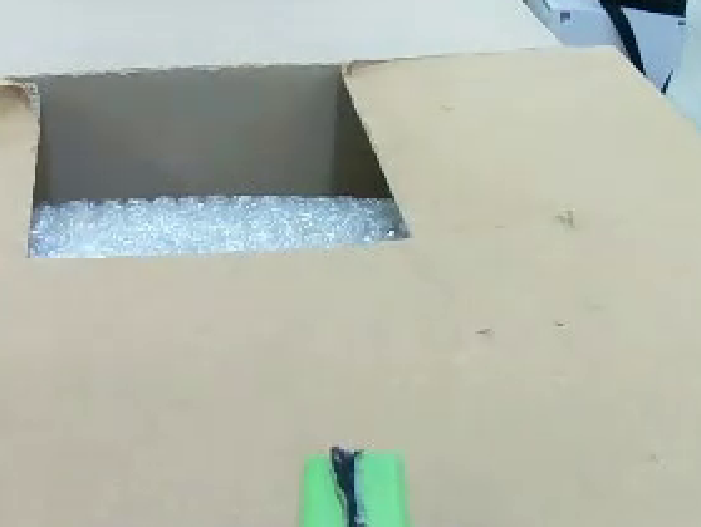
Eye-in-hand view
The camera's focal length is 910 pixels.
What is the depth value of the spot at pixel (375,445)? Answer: It's 18.6 centimetres away.
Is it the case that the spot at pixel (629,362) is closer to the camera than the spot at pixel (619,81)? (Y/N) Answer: Y.
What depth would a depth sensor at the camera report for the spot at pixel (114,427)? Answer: Looks like 18.2 centimetres.
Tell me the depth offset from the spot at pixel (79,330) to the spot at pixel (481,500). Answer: -2.9 centimetres.
